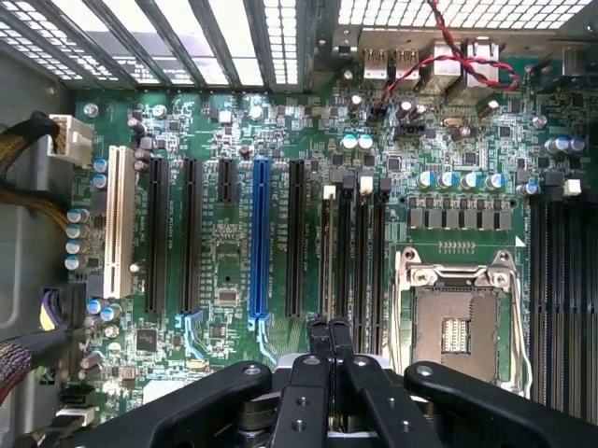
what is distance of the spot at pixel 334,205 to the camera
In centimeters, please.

21.5

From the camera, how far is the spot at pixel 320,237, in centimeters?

21.7

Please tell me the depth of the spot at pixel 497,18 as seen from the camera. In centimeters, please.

17.4

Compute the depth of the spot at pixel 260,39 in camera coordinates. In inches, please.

6.3

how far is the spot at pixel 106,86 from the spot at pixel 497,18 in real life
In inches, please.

8.4

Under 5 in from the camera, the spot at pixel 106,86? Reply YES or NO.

NO

